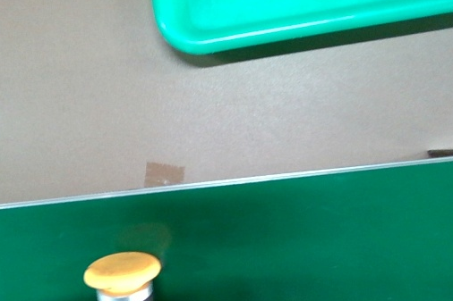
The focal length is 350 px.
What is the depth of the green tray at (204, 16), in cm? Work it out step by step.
Real size ~ 16.7 cm
Opposite edges: (156, 16), (423, 16)
Apparent size = 423 - 156 = 267 px
Depth = focal length * real size / apparent size = 350 * 16.7 / 267 = 21.9 cm
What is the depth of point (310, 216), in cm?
18.6
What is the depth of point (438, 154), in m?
0.241
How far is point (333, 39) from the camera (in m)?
0.239
